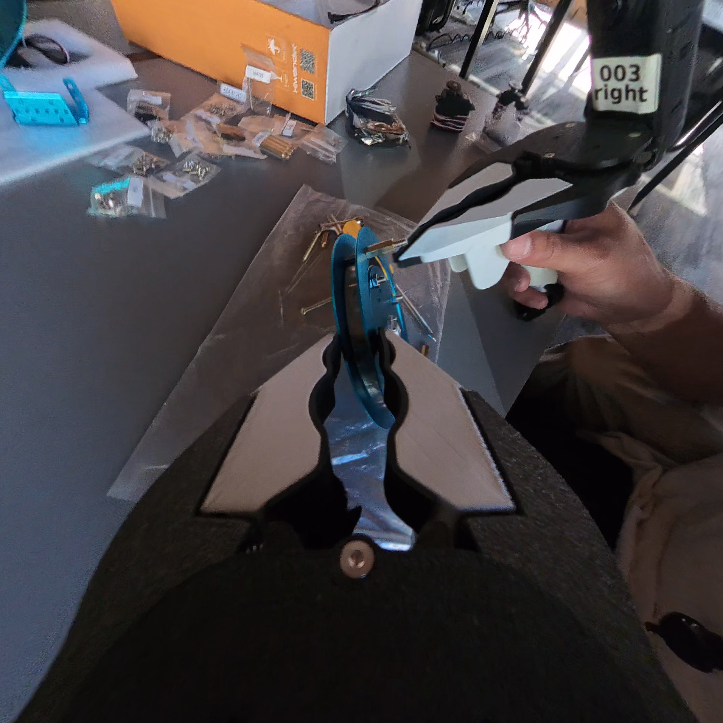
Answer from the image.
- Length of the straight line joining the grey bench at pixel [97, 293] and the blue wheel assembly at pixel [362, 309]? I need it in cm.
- 21.8 centimeters
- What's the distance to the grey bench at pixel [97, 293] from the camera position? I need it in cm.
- 22.6 centimeters
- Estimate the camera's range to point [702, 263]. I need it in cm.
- 183.4 centimeters
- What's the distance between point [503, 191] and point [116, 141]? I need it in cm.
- 36.4 centimeters
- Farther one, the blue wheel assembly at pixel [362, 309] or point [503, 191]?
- point [503, 191]
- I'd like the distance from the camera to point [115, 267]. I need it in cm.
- 23.9 centimeters
